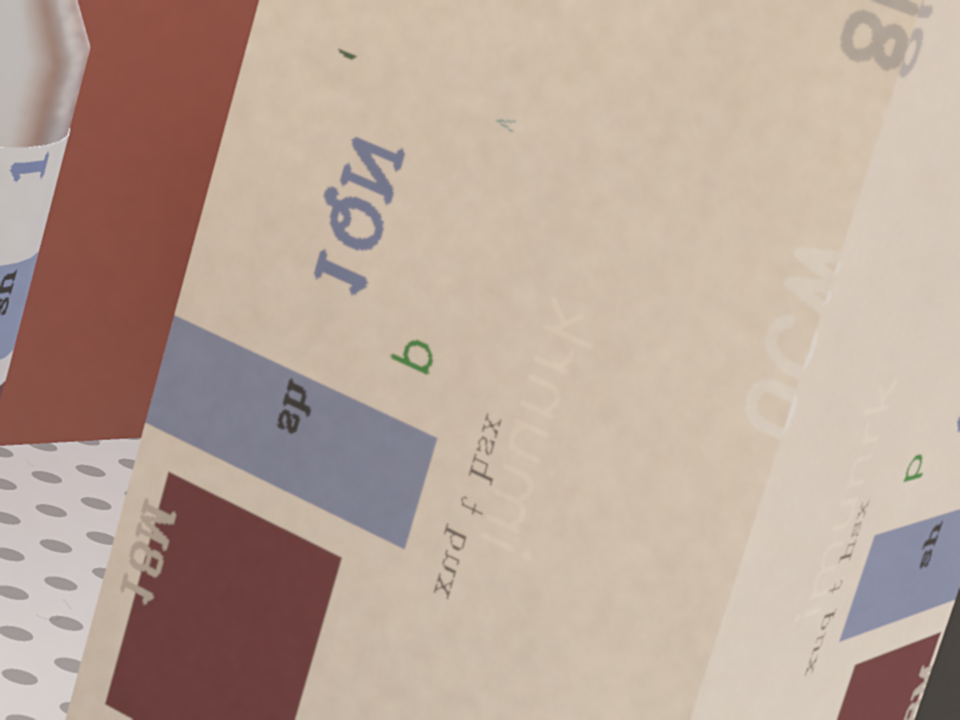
what is distance of pixel x=912, y=289 to the camera
Answer: 13.7 inches
Can you tell how far pixel x=179, y=0 is from the camera?
Answer: 22.5 inches
the depth at pixel x=930, y=693?
Answer: 21.6 inches
I want to know how far pixel x=723, y=373 is from the camera.
Answer: 13.2 inches
If I'm looking through this camera, how far away is pixel x=641, y=599?
Answer: 13.5 inches
For this image, determine the depth of pixel x=917, y=105.
Answer: 13.0 inches
Estimate the camera's range to pixel x=202, y=303.
Answer: 14.5 inches
